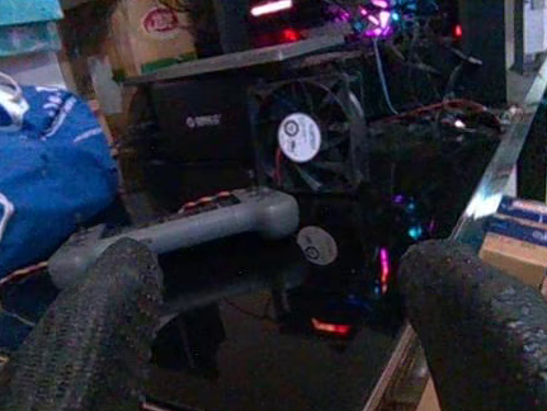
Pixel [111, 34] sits 94.0 cm from the camera.
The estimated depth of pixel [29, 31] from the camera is 73.9 cm.
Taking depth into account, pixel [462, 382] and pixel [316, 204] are 43.0 cm apart.
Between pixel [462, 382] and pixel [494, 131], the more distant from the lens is pixel [494, 131].
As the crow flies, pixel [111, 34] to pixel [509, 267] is 80.3 cm.
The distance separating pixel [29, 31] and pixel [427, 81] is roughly 57.4 cm.
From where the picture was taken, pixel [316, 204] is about 50.8 cm away.
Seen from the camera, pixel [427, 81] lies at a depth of 72.2 cm.
